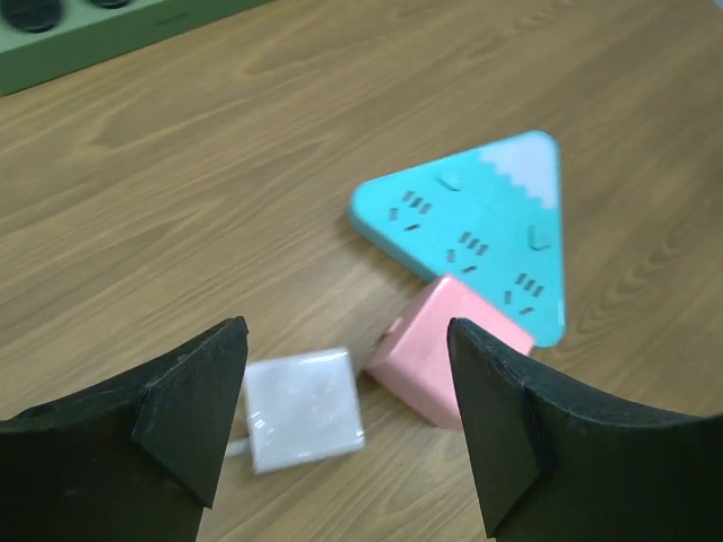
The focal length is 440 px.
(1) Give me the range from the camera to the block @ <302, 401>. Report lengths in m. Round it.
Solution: ~0.23 m.
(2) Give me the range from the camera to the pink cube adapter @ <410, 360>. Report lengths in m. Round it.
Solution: ~0.21 m.
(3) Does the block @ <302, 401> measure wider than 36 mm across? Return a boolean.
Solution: True
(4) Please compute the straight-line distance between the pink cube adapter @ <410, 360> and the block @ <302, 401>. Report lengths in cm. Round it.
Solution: ~6 cm.
